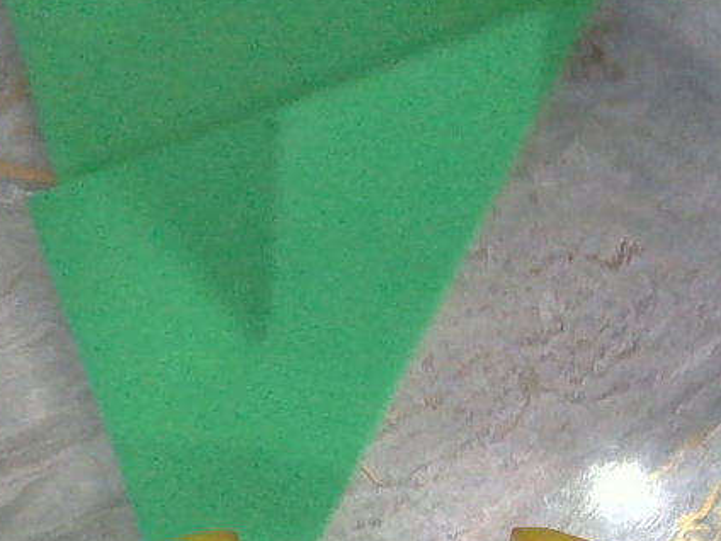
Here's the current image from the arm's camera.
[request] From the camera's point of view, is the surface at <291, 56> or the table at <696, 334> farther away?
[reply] Seen from the camera, of the table at <696, 334> and the surface at <291, 56> the further one is the table at <696, 334>.
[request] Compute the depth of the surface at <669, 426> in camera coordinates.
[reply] The z-distance from the camera to the surface at <669, 426> is 6.1 inches.
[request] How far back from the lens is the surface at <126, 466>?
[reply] In camera coordinates, the surface at <126, 466> has a depth of 4.7 inches.
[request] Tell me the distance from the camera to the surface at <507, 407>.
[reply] The distance from the camera to the surface at <507, 407> is 5.6 inches.
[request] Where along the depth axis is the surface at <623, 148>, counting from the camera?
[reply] From the lens, the surface at <623, 148> is about 6.4 inches away.
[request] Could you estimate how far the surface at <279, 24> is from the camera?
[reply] From where the picture was taken, the surface at <279, 24> is about 5.0 inches away.
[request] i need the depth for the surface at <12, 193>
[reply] The distance between the camera and the surface at <12, 193> comes out to 4.8 inches.
